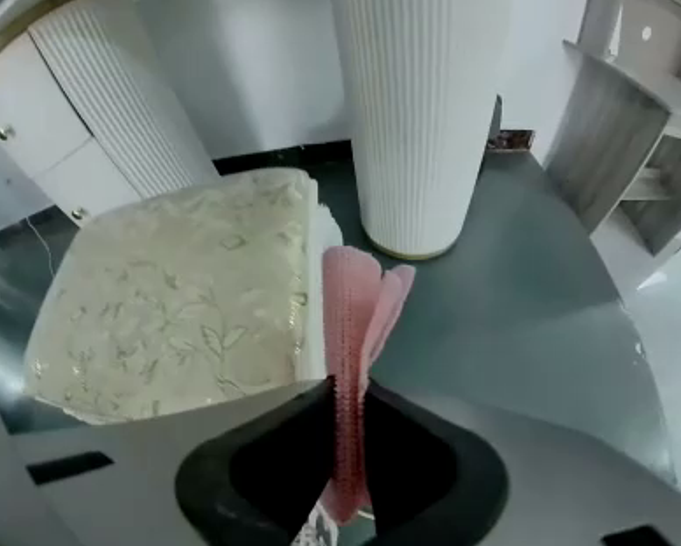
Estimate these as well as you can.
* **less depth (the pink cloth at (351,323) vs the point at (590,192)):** pink cloth at (351,323)
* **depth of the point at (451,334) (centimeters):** 55.5
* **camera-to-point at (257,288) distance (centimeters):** 18.9
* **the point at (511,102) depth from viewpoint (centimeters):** 70.2
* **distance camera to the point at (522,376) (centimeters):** 47.8
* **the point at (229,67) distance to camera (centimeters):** 64.2
